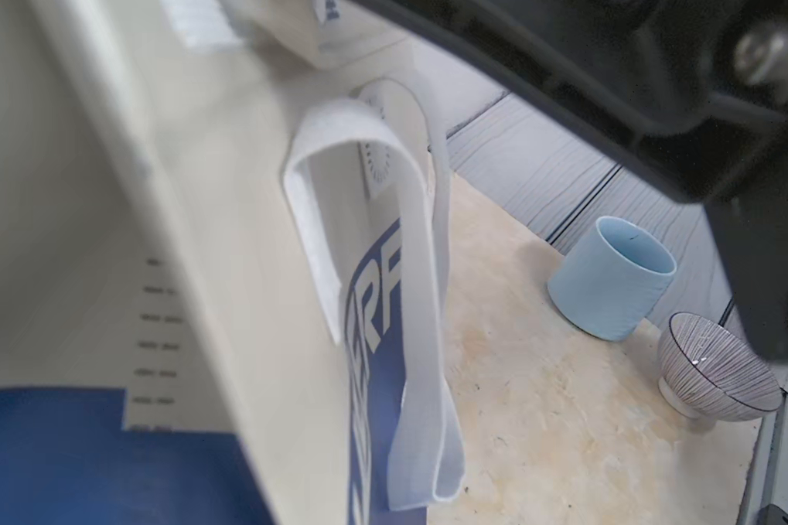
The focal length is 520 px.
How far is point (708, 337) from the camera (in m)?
0.520
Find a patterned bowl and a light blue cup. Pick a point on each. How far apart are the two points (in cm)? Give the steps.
Patterned bowl: pixel (719, 381), depth ≈ 48.0 cm
Light blue cup: pixel (616, 271), depth ≈ 50.4 cm
Gap across the image ≈ 12.6 cm
Depth gap = 50.4 - 48.0 = 2.4 cm
Straight-line distance = √(gap across the image² + depth gap²) = √(12.6² + 2.4²) = 12.8 cm
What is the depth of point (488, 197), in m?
0.688
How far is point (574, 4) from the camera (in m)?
0.069
